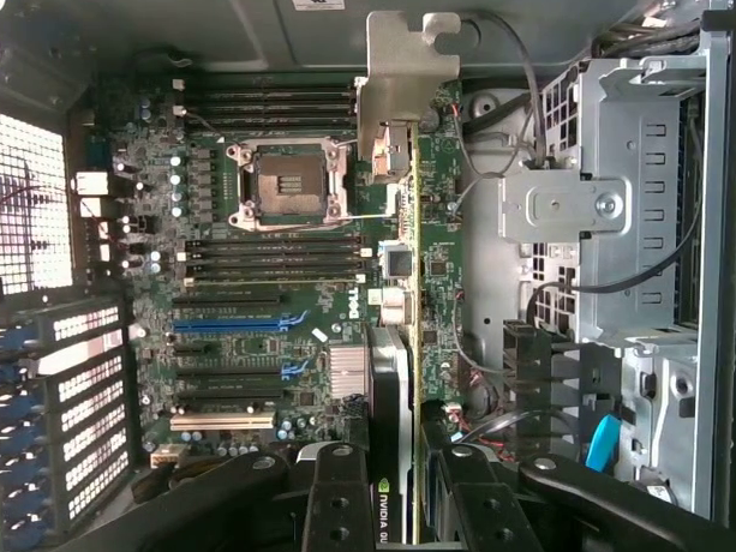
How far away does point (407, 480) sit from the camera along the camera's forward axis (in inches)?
5.24

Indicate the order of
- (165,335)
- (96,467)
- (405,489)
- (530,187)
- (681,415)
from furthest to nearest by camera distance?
(165,335) → (96,467) → (530,187) → (681,415) → (405,489)

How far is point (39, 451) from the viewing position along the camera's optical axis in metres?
0.292

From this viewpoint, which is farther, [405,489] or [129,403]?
[129,403]

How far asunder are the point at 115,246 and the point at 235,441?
192 millimetres

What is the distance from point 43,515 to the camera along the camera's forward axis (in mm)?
295

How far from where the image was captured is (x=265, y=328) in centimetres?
39.6

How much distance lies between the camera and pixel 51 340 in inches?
11.76

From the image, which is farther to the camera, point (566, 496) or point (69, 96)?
point (69, 96)

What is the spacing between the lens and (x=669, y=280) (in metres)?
0.325

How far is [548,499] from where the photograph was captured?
0.311 feet

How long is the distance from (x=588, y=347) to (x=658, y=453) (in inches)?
3.25

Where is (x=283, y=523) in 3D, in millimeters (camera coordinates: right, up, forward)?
(-17, -51, 95)

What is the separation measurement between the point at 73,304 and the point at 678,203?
42.6cm

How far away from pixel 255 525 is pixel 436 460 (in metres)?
0.044

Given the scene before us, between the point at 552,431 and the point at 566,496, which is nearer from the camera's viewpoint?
the point at 566,496

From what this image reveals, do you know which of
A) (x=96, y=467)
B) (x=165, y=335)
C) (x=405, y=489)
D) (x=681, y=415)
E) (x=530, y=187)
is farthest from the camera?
(x=165, y=335)

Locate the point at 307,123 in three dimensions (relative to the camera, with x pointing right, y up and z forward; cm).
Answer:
(-4.9, 12.6, 38.7)

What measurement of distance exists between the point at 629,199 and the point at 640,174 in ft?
0.061

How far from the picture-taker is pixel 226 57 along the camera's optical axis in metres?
0.363

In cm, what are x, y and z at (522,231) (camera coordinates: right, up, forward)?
(10.5, 3.0, 32.0)

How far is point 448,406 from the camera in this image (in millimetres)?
406

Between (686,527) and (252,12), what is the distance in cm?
31.9
